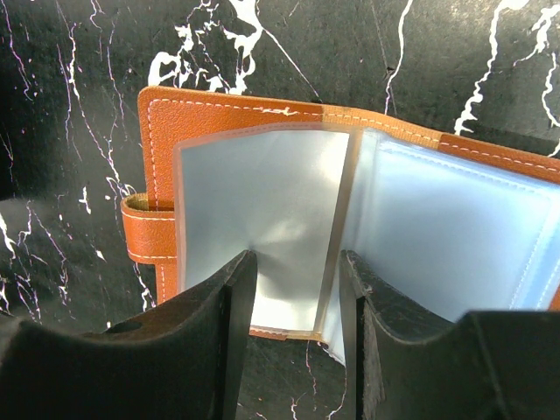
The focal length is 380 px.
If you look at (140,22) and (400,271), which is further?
(140,22)

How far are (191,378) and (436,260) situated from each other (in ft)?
0.275

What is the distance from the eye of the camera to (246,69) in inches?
5.80

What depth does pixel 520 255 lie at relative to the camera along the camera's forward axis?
0.348 feet

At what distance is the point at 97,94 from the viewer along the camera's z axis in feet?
0.629

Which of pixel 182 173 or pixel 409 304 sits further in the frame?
pixel 182 173

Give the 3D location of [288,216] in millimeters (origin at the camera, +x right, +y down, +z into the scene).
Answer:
(3, 2, 135)

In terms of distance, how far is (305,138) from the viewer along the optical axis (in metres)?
0.123

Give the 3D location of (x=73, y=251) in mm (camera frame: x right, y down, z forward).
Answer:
(-130, 26, 251)

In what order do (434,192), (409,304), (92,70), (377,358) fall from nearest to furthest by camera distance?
(377,358) < (409,304) < (434,192) < (92,70)

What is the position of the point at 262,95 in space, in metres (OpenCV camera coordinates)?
(-0.007, -0.044, 0.148)

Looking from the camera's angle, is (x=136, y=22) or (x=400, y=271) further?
(x=136, y=22)

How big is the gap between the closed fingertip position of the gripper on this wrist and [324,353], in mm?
59

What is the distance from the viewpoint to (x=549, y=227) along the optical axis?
10.0cm

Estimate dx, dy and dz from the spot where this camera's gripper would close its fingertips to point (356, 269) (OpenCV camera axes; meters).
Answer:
(0.017, -0.001, -0.035)

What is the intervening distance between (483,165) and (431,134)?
0.062 feet

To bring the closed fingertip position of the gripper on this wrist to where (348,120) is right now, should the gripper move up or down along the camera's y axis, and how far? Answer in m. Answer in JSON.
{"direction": "up", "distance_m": 0.049}

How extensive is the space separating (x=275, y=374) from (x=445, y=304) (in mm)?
111

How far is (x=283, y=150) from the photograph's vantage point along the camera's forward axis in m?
0.124

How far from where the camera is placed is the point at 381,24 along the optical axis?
118mm

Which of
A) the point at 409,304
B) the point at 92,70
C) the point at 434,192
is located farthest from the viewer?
the point at 92,70

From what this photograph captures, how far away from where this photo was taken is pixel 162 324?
0.078 metres

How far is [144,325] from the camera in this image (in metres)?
0.078

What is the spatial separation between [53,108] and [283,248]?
0.508 ft

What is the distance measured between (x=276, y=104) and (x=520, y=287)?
0.311 feet

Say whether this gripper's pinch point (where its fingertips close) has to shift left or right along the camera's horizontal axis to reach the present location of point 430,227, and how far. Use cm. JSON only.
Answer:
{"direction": "right", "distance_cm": 4.2}
